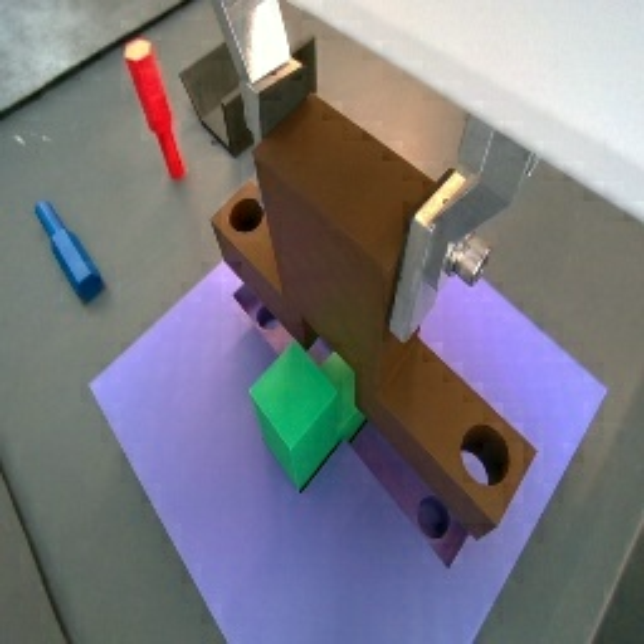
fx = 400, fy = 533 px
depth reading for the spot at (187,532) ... 0.211 m
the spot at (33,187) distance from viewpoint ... 0.402 m
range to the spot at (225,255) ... 0.259 m
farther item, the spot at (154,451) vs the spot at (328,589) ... the spot at (154,451)
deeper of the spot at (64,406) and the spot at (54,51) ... the spot at (54,51)
